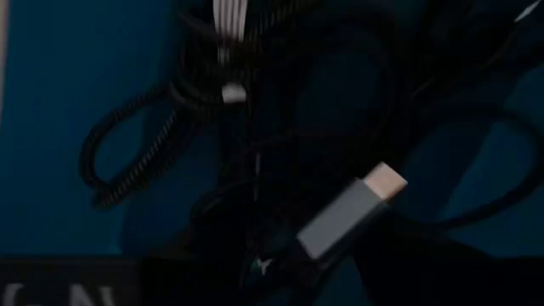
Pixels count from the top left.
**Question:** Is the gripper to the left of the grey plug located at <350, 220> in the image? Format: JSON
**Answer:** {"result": true}

